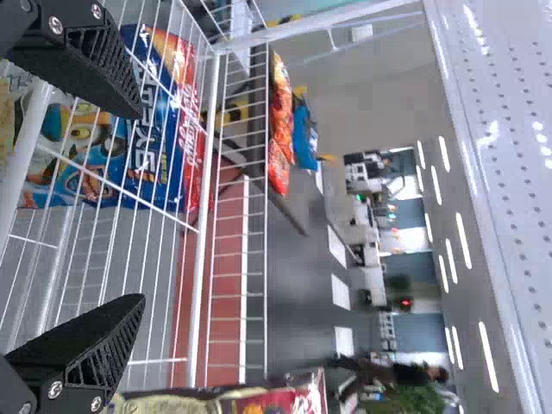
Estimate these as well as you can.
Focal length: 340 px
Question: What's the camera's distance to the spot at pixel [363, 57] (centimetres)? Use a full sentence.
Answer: The distance from the camera to the spot at pixel [363, 57] is 190.0 centimetres.

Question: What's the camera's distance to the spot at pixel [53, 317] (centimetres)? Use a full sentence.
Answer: The distance from the camera to the spot at pixel [53, 317] is 54.3 centimetres.

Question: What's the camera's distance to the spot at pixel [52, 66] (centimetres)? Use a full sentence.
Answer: The distance from the camera to the spot at pixel [52, 66] is 10.7 centimetres.

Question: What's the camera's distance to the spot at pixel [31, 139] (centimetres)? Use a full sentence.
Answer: The distance from the camera to the spot at pixel [31, 139] is 25.9 centimetres.

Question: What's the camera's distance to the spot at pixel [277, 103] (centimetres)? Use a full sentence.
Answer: The distance from the camera to the spot at pixel [277, 103] is 140.6 centimetres.

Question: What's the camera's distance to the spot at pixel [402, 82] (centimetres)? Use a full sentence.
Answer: The distance from the camera to the spot at pixel [402, 82] is 188.7 centimetres.

